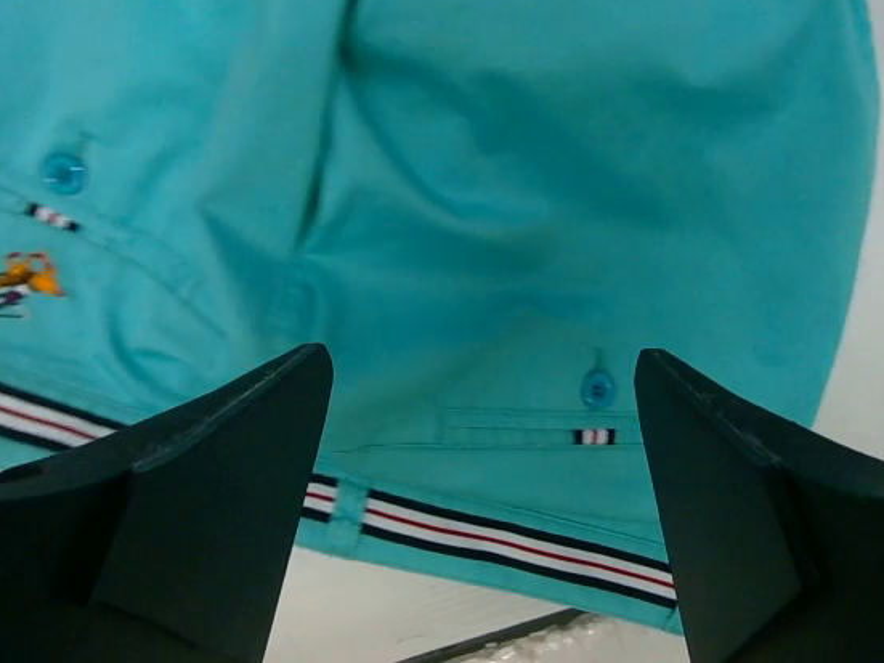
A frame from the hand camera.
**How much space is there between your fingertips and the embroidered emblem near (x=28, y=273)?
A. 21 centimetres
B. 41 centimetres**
A. 21 centimetres

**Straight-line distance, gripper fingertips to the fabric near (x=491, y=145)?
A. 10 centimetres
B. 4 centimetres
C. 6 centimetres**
A. 10 centimetres

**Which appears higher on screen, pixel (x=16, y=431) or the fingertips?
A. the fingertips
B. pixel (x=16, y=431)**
A. the fingertips

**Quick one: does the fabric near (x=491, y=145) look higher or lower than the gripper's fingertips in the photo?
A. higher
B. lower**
A. higher

